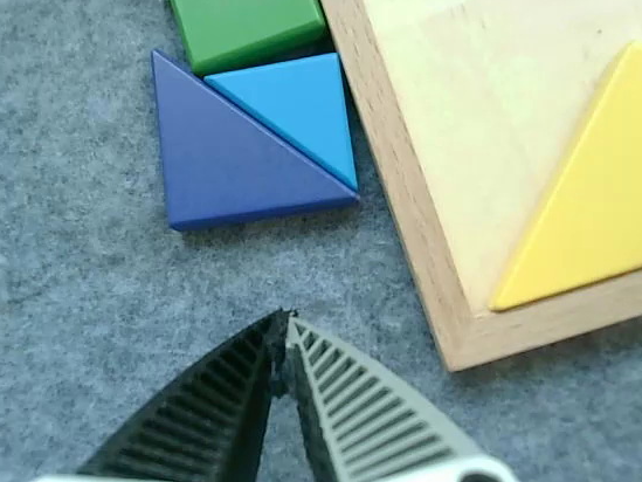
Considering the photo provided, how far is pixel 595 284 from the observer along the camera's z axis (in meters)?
0.117

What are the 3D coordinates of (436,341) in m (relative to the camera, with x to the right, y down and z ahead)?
(0.026, 0.023, 0.121)

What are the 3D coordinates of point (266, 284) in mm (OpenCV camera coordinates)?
(-14, 11, 134)

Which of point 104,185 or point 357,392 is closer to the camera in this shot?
point 357,392

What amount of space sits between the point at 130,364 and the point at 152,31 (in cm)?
8.9

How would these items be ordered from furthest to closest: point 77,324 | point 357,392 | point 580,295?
1. point 77,324
2. point 580,295
3. point 357,392

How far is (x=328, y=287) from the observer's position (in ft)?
0.433

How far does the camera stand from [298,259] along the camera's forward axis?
0.133 meters

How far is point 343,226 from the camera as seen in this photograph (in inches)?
5.23

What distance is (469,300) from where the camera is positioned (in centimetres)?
12.0

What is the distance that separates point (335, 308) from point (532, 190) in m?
0.055

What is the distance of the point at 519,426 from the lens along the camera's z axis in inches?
4.91

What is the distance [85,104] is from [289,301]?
0.077 metres

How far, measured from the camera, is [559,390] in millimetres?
124

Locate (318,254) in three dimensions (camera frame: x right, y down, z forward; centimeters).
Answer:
(-0.1, 0.3, 13.3)

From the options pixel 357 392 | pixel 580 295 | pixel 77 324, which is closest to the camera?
pixel 357 392

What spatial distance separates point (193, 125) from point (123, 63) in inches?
1.28

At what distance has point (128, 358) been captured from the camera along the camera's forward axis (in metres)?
0.136

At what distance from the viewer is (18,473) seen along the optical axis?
0.137m

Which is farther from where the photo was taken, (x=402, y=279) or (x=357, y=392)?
(x=402, y=279)

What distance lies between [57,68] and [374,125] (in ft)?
0.290
